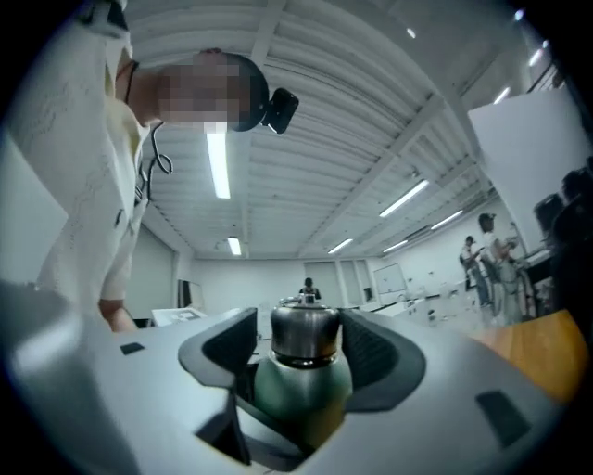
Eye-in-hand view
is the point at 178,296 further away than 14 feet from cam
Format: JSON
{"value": false}
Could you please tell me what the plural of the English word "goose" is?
Geese
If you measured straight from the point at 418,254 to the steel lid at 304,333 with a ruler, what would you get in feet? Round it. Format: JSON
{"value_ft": 17}
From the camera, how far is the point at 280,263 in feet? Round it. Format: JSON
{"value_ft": 14}
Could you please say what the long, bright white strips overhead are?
They are ceiling lights.
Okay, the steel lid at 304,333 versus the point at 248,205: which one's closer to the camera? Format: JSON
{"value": "steel lid at 304,333"}
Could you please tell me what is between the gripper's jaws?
A green bottle with a metallic top
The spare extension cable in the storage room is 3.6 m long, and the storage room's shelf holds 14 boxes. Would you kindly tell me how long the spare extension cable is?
The spare extension cable is 3.6 m long.
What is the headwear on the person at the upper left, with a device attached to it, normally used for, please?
Covering the head and holding the device
